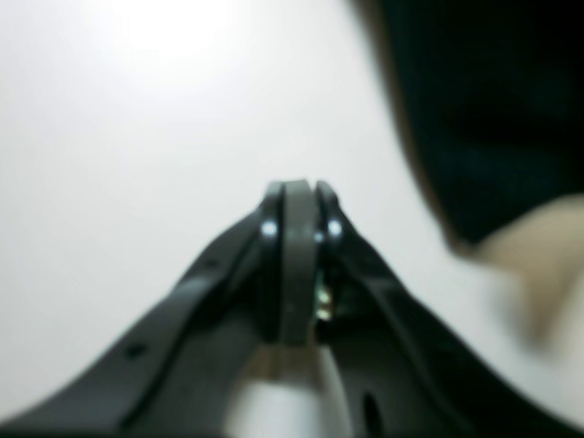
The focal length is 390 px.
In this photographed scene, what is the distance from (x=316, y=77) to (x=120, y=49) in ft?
0.22

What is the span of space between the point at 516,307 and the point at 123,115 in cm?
16.9

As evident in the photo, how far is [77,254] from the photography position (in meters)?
0.12

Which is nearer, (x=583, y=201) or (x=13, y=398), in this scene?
(x=13, y=398)

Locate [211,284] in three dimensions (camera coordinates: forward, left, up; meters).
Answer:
(0.080, 0.016, -0.014)

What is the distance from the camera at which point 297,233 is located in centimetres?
9.8

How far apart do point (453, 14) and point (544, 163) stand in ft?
0.24

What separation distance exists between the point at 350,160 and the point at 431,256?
50mm

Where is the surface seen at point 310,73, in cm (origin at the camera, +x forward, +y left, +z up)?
(14.2, -0.7, 5.2)

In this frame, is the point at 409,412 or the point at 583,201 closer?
the point at 409,412

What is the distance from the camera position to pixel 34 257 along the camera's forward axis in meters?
0.12

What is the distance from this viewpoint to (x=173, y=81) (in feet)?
0.43

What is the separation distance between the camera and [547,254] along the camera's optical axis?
0.545ft

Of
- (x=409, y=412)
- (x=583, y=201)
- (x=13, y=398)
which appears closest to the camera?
(x=409, y=412)

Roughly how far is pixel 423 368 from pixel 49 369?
120mm

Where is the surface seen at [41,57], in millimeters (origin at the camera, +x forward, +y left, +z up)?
(122, 79, 50)

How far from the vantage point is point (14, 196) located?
121mm

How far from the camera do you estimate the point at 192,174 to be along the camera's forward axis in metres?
0.13

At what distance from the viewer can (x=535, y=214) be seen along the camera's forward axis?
164 millimetres

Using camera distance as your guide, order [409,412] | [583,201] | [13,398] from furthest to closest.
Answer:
[583,201], [13,398], [409,412]

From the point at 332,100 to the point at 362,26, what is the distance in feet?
0.10

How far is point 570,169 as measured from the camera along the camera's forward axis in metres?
0.17
